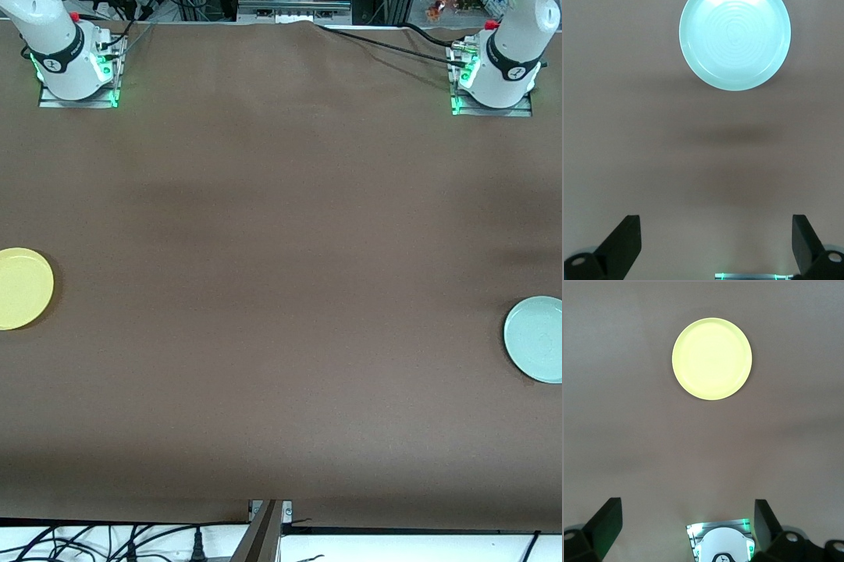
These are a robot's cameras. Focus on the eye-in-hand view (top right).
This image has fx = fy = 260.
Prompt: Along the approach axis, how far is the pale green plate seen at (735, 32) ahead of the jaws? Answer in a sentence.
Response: Ignoring sideways offset, the pale green plate seen at (735, 32) is ahead of the fingertips along the gripper's axis by 11.3 inches.

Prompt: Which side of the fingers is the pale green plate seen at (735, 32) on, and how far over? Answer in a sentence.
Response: With respect to the gripper tips, the lateral displacement of the pale green plate seen at (735, 32) is 0.5 inches right.

